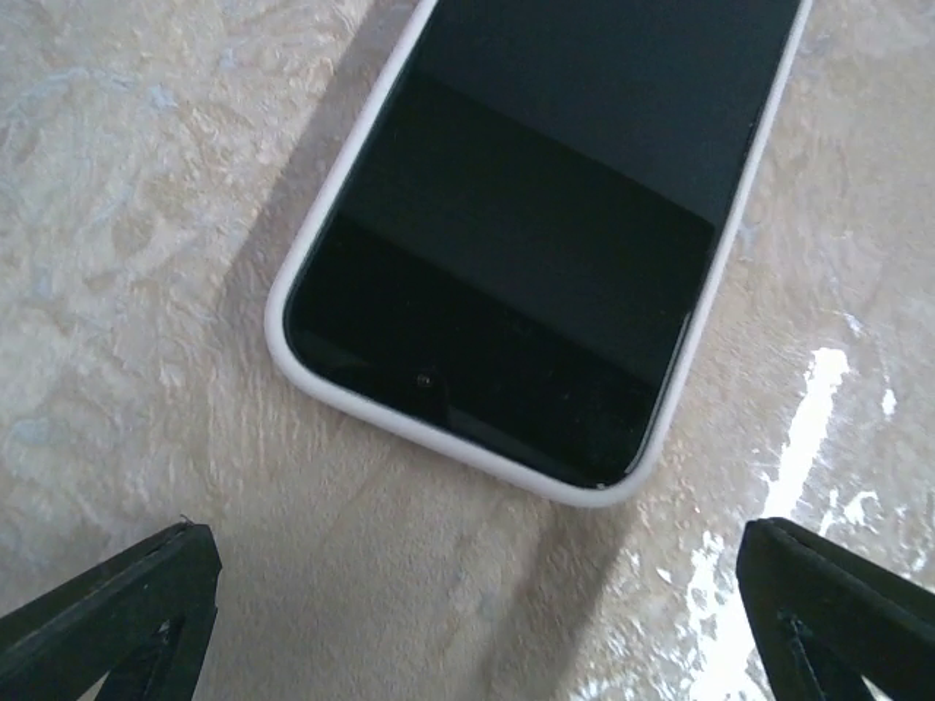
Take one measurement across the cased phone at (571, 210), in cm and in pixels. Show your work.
Actual span ≈ 7.6 cm
Endpoints: (351, 134), (723, 264)
Span in the image = sqrt((723 - 351)^2 + (264 - 134)^2) = 394 px
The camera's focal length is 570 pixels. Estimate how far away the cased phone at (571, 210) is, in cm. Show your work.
Depth = focal length * actual span / span in the image = 570 * 7.6 / 394 = 11.0 cm
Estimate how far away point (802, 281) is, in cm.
12.9
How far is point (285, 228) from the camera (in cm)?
11.0
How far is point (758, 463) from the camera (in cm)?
12.1
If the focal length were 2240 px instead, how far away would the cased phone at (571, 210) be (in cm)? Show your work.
Depth = focal length * actual span / span in the image = 2240 * 7.6 / 394 = 43.2 cm
